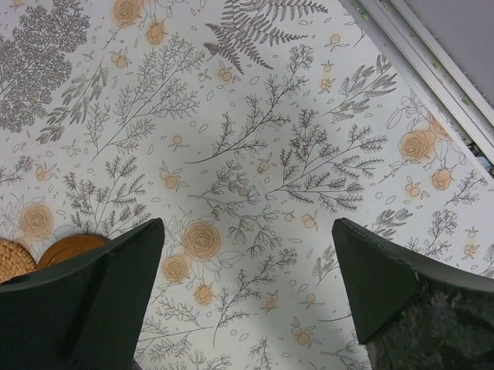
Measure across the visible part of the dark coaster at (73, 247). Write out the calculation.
Actual size ≈ 6.8 cm
Edge pixels: (40, 258), (99, 235)
Apparent size = √((99 - 40)² + (258 - 235)²) = 63 px
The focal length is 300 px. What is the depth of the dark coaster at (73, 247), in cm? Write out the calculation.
Depth = focal length · actual size / apparent size = 300 · 6.8 / 63 = 32.4 cm
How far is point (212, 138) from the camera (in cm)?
29.5
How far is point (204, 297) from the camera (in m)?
0.304
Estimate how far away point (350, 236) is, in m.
0.127
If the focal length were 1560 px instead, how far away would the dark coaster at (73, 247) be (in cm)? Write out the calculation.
Depth = focal length · actual size / apparent size = 1560 · 6.8 / 63 = 168.4 cm
